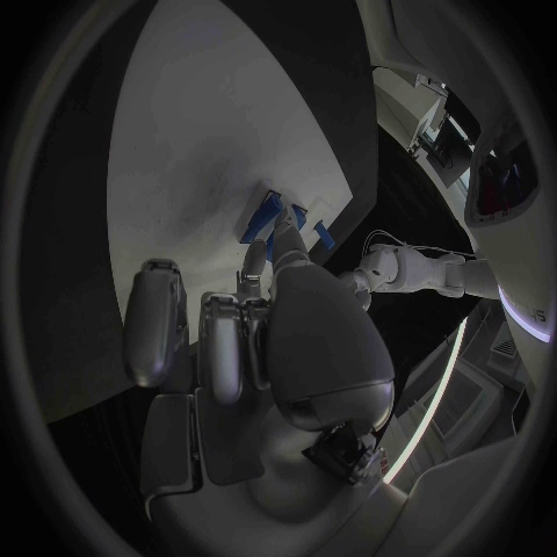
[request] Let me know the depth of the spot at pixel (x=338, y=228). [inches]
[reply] 18.8 inches.
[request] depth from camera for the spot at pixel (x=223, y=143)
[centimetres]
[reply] 9.4 centimetres.
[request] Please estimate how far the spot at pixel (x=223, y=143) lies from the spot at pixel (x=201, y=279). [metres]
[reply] 0.136 metres.
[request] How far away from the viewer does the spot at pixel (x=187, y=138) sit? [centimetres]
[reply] 7.5 centimetres.
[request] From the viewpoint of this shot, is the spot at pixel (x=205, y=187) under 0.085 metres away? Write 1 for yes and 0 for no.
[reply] 0
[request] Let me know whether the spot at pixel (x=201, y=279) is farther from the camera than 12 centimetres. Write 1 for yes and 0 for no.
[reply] 1
